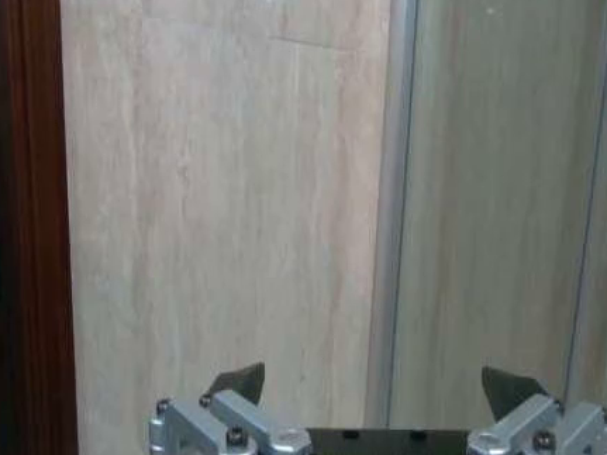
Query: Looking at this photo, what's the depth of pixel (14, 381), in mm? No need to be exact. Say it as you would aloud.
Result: seven hundred eighteen millimetres
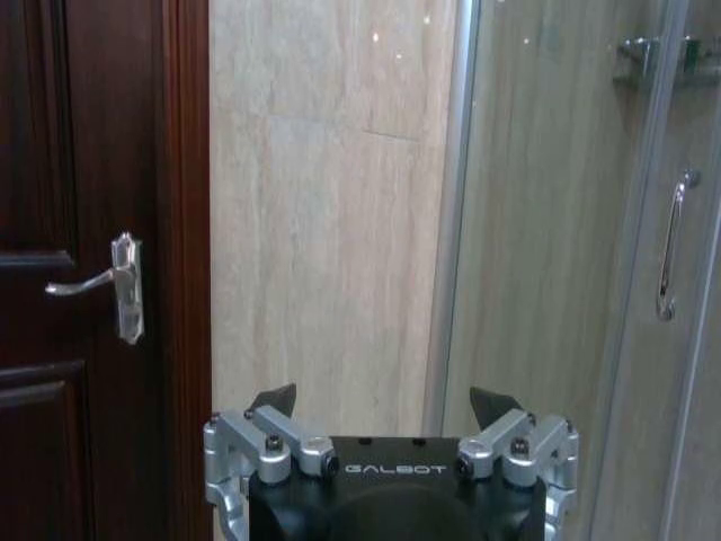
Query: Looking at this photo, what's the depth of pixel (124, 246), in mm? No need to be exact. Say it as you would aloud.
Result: six hundred twenty-five millimetres
